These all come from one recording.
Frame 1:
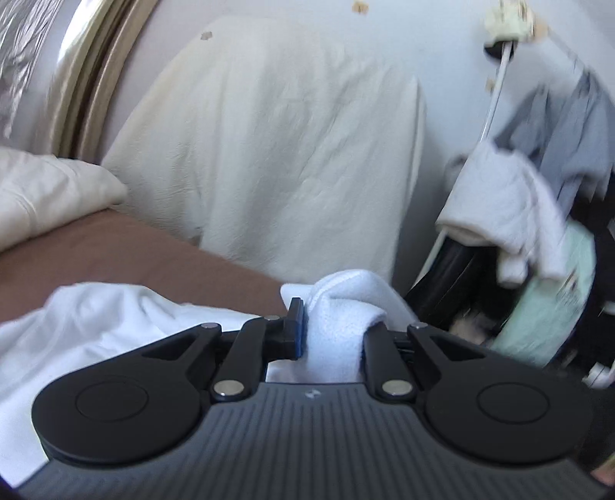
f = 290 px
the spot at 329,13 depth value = 32 inches.
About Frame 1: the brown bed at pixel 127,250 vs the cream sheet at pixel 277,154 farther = The cream sheet.
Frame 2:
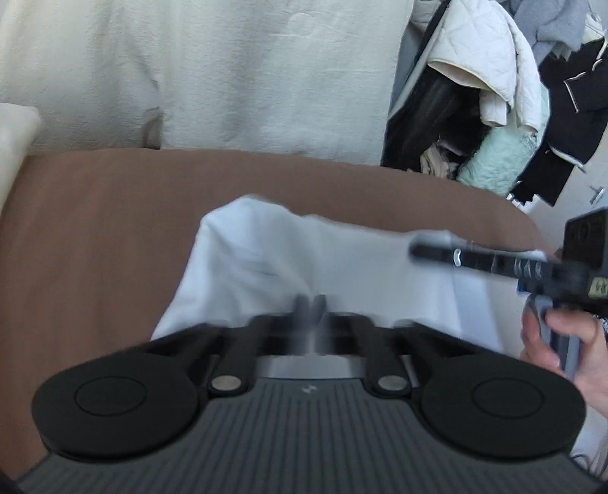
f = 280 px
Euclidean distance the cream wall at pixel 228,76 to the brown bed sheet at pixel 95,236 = 11 inches.
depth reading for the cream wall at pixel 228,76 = 13 inches.
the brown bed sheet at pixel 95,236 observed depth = 7 inches.
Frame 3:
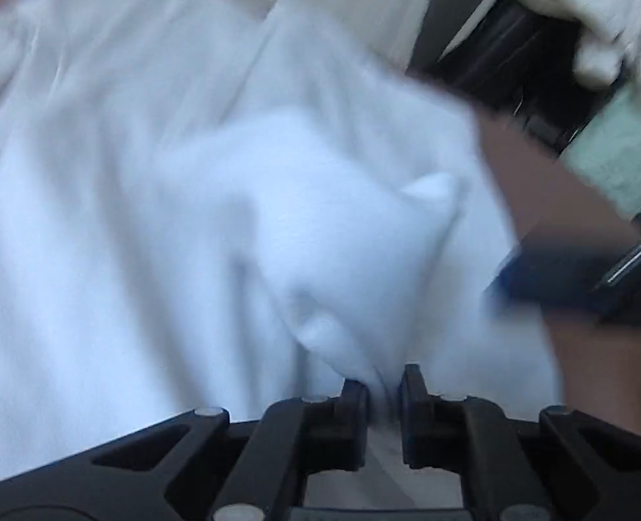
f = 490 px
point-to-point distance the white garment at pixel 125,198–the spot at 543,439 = 6 inches.
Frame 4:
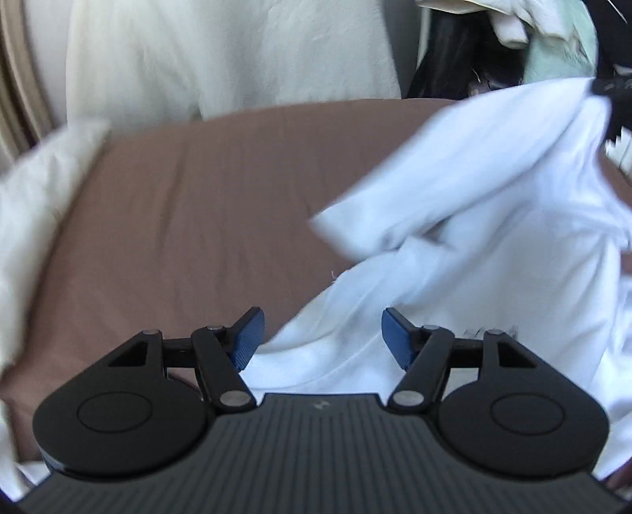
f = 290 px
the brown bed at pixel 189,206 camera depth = 12 inches.
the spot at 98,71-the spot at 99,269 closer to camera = The spot at 99,269.
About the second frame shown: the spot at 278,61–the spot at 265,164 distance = 9 inches.
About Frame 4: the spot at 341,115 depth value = 17 inches.
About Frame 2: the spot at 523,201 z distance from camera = 56 inches.
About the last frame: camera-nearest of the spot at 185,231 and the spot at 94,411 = The spot at 94,411.
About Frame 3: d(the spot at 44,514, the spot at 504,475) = 3 inches.
